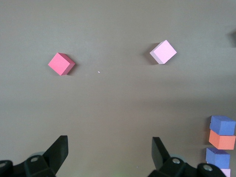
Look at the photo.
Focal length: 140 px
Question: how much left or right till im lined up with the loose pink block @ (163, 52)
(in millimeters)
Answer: That's 166 mm right.

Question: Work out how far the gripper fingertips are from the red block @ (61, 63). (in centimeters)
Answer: 43.9 cm.

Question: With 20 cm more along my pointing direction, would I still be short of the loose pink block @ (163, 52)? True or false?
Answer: true

